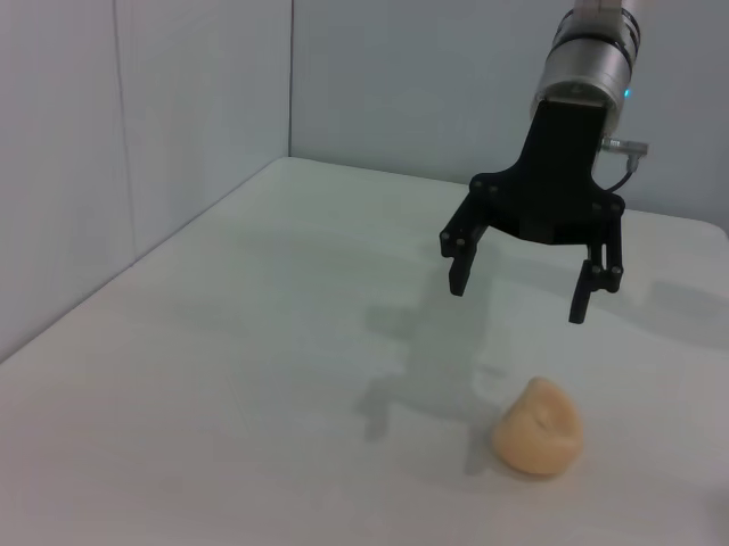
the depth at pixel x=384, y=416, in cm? 49.2 cm
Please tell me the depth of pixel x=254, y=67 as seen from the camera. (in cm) 80.8 cm
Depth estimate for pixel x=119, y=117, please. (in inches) 22.8 in
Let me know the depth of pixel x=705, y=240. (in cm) 83.7 cm
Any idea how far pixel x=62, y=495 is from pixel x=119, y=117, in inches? 12.3 in
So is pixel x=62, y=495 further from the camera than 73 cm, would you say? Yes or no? no
